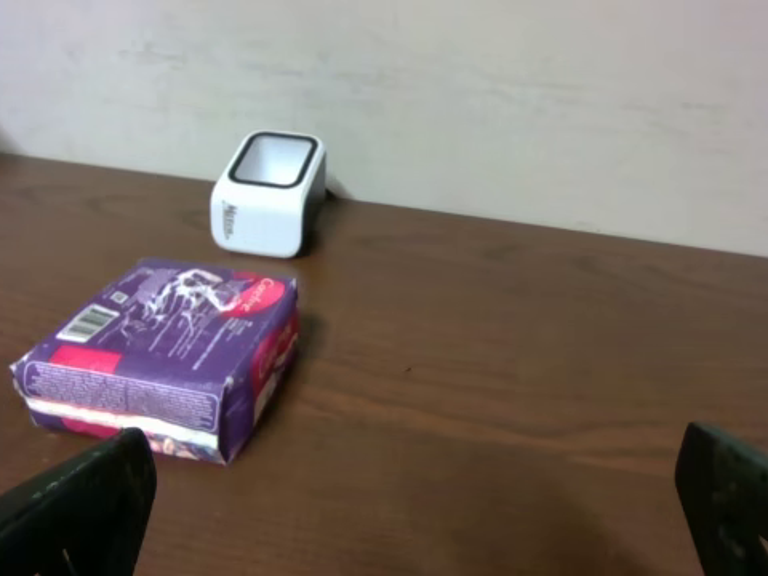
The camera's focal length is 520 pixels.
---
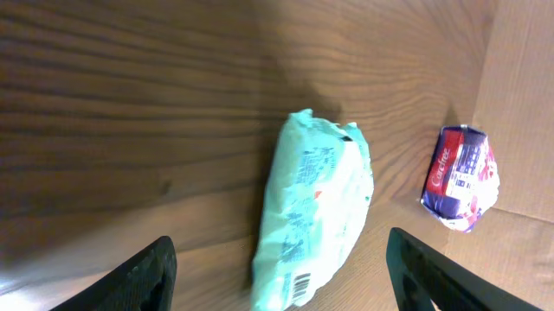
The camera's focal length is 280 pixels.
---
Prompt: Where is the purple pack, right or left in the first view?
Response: left

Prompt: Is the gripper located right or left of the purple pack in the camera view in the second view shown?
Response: left

